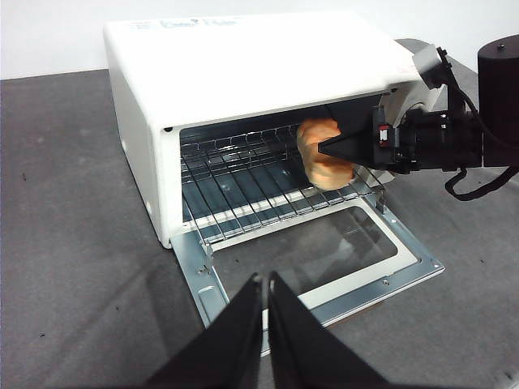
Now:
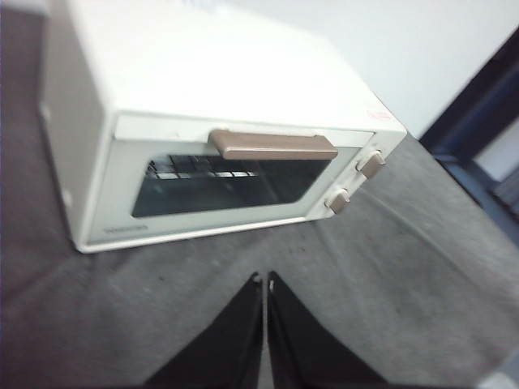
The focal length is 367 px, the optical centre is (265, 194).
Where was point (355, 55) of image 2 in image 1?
[401, 13]
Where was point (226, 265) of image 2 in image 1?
[293, 242]
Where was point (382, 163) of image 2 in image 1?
[428, 113]
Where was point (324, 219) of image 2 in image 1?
[386, 183]
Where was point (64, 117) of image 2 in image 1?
[133, 144]
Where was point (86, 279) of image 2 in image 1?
[177, 269]
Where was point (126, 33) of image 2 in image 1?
[159, 65]
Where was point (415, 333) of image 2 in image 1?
[505, 279]
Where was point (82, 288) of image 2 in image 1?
[175, 276]
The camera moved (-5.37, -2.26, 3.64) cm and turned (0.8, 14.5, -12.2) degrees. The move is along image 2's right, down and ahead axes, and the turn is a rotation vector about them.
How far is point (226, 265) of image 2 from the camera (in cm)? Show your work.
Match in image 1: (293, 242)
Lens distortion: small
With the camera's turn undone = (293, 242) rotated by (-0.8, -14.5, 12.2) degrees = (188, 243)
Disparity in x = 188 - 226 = -38 px
Pixels from centre = 188 - 265 = -77 px
Depth = (focal length * move right - pixels from centre * move ahead) / disparity = (367 * (-5.37) - (-77) * 3.64) / (-38) = (-1970.79 - (-280.28)) / (-38) = -1690.51 / (-38) = 44.5 cm
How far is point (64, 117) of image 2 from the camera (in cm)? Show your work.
Match in image 1: (133, 144)
Lens distortion: small
With the camera's turn undone = (133, 144) rotated by (-0.8, -14.5, 12.2) degrees = (32, 102)
Disparity in x = 32 - 64 = -32 px
Pixels from centre = 32 - 265 = -233 px
Depth = (focal length * move right - pixels from centre * move ahead) / disparity = (367 * (-5.37) - (-233) * 3.64) / (-32) = (-1970.79 - (-848.12)) / (-32) = -1122.67 / (-32) = 35.1 cm
